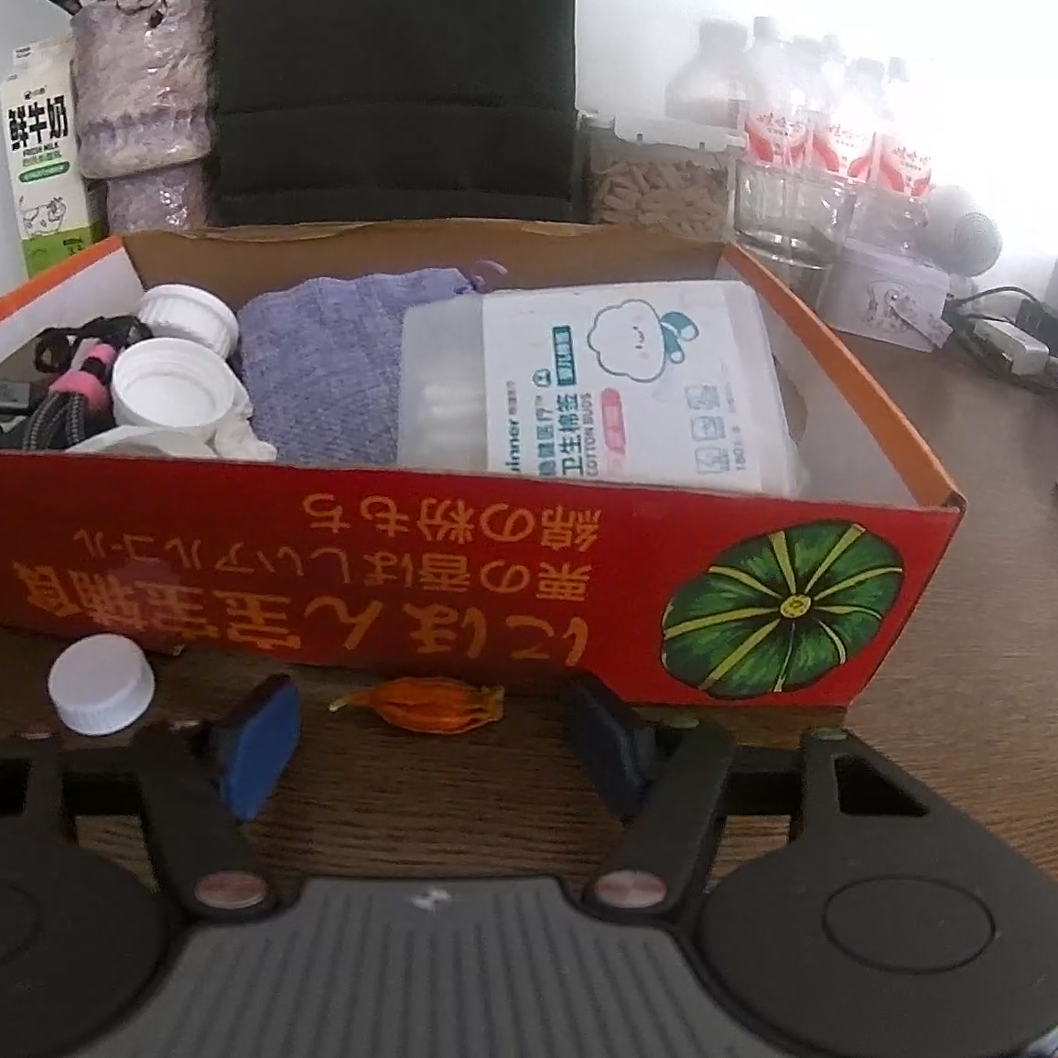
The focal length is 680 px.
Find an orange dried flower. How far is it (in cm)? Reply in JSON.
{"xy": [433, 704], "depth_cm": 16.1}
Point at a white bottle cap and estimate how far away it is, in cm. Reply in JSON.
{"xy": [101, 684], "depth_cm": 16.2}
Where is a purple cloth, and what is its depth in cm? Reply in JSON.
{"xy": [332, 363], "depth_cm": 22.0}
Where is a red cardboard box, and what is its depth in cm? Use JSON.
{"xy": [341, 565], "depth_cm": 14.6}
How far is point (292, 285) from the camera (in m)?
0.339
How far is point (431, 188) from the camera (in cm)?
43.1
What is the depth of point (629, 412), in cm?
13.5
